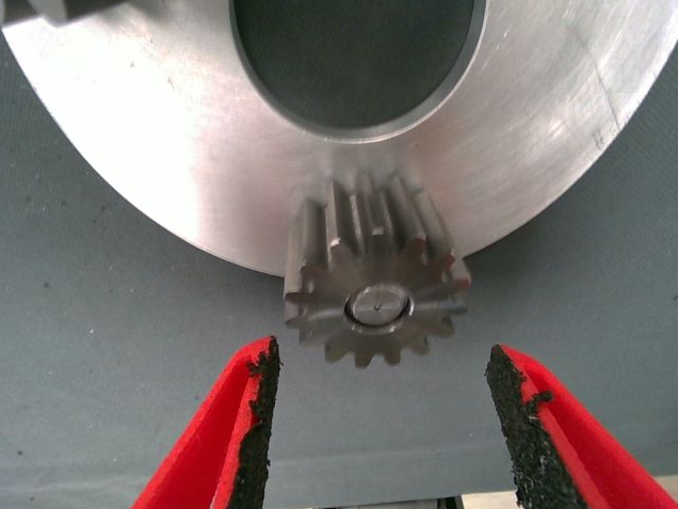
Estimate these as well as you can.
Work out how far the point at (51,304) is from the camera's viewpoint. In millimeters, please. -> 130 mm
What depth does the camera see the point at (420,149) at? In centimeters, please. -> 10.0 cm
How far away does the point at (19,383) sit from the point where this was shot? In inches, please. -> 6.0 in
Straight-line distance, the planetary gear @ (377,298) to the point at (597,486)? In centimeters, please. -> 4.7 cm
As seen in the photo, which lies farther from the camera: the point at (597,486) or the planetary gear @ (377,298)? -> the planetary gear @ (377,298)
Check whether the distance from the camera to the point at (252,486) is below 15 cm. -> yes
